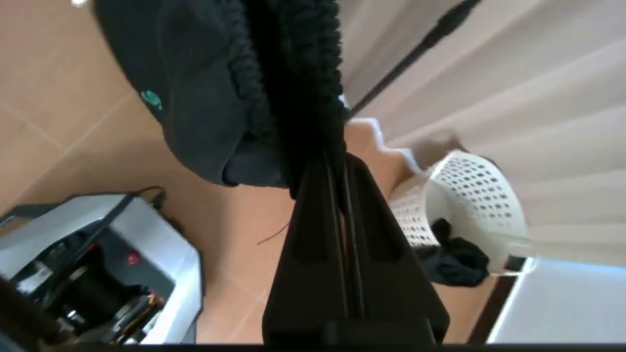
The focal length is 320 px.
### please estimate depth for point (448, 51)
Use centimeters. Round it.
approx. 86cm

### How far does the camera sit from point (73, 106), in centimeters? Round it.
approx. 110cm

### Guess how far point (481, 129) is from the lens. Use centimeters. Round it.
approx. 100cm

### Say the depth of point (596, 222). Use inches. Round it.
approx. 38in

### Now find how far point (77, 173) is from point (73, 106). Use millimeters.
approx. 240mm

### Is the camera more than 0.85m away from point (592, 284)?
yes

